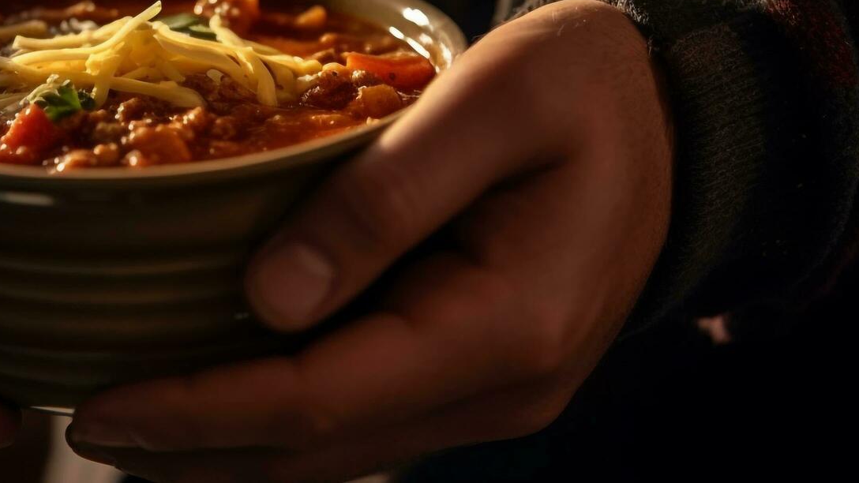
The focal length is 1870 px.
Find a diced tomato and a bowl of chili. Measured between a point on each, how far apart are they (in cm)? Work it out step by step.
Diced tomato: pixel (395, 69), depth ≈ 45.9 cm
Bowl of chili: pixel (102, 151), depth ≈ 41.7 cm
Offset in the image plane ≈ 7.3 cm
Depth offset = 45.9 − 41.7 = 4.2 cm
Total distance = √(offset in the image plane² + depth offset²) = √(7.3² + 4.2²) = 8.4 cm
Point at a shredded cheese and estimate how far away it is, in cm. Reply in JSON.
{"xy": [120, 63], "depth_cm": 44.9}
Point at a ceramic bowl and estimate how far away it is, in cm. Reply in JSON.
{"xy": [80, 230], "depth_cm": 38.5}
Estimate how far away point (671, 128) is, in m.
0.439
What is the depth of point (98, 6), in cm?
51.4
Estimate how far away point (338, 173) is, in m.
0.397
